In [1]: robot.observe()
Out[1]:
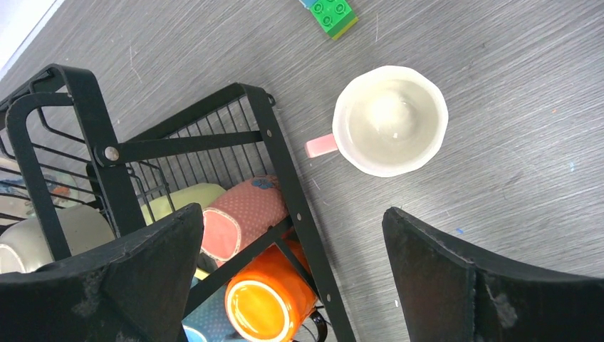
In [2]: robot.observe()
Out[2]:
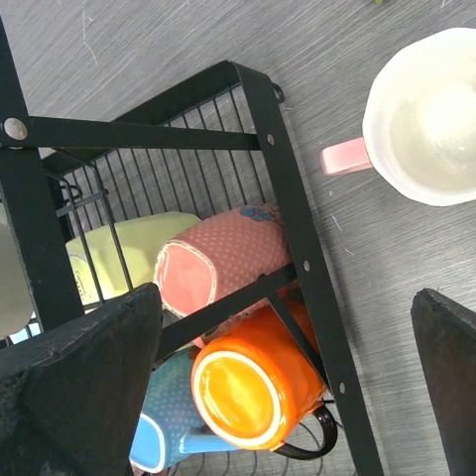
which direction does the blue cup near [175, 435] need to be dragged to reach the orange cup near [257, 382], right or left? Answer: Right
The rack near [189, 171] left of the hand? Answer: Yes
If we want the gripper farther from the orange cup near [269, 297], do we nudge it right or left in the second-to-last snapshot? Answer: Right
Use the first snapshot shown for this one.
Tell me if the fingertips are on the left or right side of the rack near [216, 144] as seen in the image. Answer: Right
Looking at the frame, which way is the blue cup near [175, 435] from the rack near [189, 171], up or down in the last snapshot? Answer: Down
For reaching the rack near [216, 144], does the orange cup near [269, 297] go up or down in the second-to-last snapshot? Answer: Up
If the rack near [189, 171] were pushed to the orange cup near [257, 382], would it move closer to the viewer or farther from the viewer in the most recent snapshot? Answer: Closer
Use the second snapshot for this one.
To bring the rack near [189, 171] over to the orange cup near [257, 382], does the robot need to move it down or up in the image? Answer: Down
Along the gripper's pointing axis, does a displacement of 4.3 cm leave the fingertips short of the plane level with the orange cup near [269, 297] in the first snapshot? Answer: No
